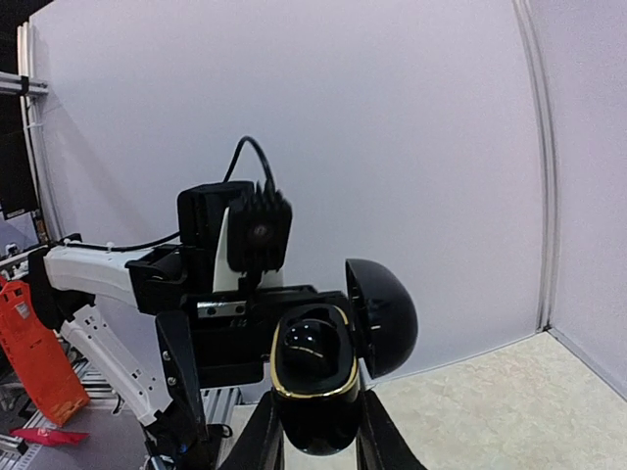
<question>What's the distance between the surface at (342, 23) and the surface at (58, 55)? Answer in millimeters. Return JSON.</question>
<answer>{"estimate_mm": 577}</answer>
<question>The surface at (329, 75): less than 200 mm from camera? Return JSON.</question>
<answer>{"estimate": false}</answer>
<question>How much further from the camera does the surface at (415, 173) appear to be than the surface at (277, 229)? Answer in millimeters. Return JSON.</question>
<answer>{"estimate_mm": 378}</answer>
